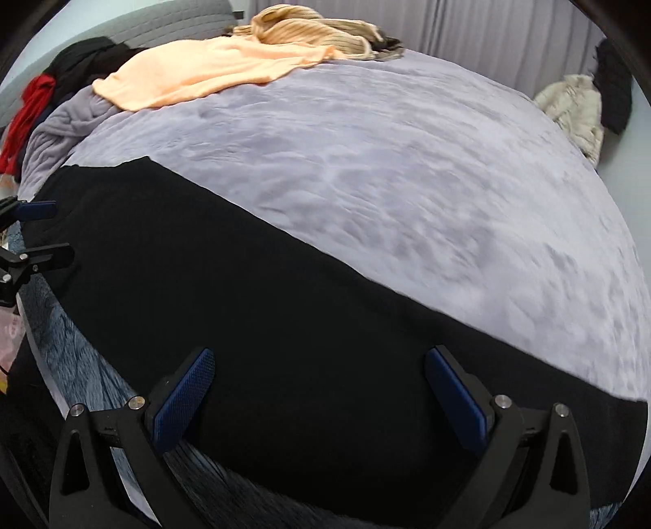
From the camera, how far is the point at <341, 484>? Reply in plain English.
The distance from the camera to the point at <341, 484> is 7.7 centimeters.
The point at <311, 144> or the point at <352, 448>, which one's closer? Reply in plain English.
Comparing the point at <352, 448> and the point at <311, 144>, the smaller distance from the camera belongs to the point at <352, 448>.
What is the depth value of the point at <328, 106>? Reply in plain English.
From the lens, the point at <328, 106> is about 27.6 centimeters away.
What distance separates the point at <326, 439> from the point at <341, 484>? Reply in plain English.
Going straight from the point at <326, 439> to the point at <341, 484> covers 2.3 centimeters.
Verify: the point at <315, 108> has smaller depth from the camera than the point at <399, 310>.
Nope
